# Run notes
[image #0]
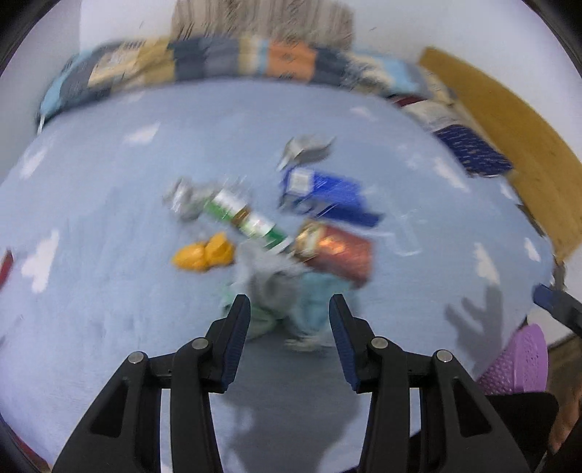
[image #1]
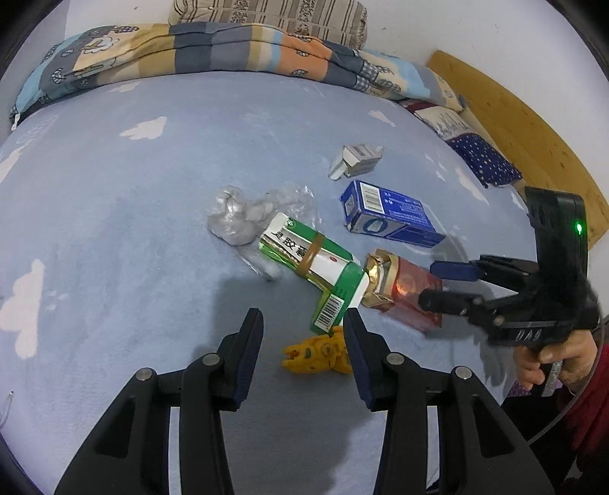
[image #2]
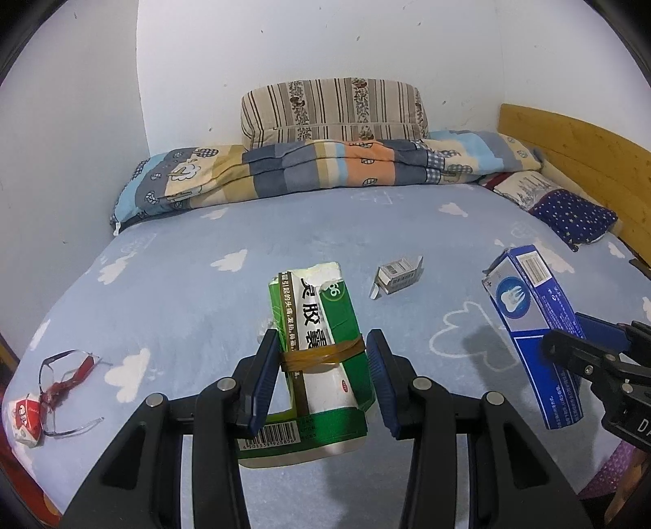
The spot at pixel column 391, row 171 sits 76.8cm from the camera.
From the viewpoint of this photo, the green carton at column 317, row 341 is 10.9cm away.
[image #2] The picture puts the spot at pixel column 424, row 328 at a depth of 30.4cm.
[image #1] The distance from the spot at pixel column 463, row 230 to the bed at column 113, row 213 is 48.5cm.
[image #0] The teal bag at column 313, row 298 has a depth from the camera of 19.5cm.
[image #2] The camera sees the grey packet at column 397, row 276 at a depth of 34.2cm.
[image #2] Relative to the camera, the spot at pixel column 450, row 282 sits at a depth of 37.5cm.
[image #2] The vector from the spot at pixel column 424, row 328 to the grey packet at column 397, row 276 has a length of 8.3cm.
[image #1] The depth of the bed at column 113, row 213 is 16.9cm.
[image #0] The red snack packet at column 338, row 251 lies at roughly 22.8cm from the camera.
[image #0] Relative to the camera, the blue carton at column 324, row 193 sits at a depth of 25.5cm.
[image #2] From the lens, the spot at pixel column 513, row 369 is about 22.9cm away.
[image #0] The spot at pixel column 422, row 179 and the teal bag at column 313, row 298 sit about 37.3cm from each other.
